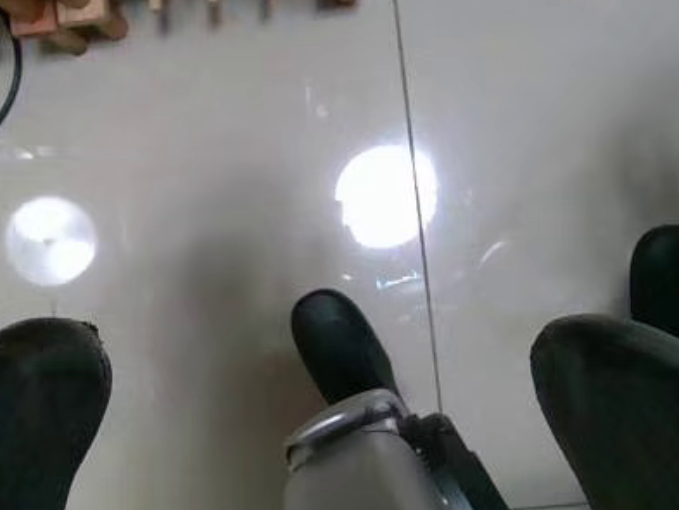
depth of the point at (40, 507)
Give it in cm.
7.5 centimetres.
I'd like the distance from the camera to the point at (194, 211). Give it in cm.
I'd estimate 65.0 centimetres.
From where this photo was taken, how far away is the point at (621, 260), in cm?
The point at (621, 260) sits about 66.0 centimetres away.
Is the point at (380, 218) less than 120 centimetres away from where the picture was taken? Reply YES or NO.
YES.
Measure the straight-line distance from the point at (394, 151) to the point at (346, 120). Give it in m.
I'd say 0.053 metres.
